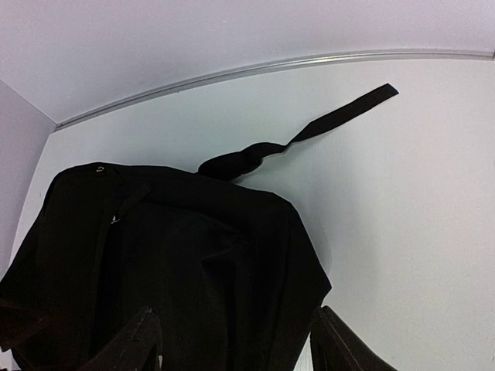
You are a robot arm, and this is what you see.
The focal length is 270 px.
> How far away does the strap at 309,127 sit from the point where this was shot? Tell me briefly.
Approximately 346 millimeters.
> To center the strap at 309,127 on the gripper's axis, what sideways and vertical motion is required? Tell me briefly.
90 millimeters right and 4 millimeters up.
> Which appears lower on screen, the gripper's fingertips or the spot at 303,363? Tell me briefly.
The spot at 303,363 is lower in the image.
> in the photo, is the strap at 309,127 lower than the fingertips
No.
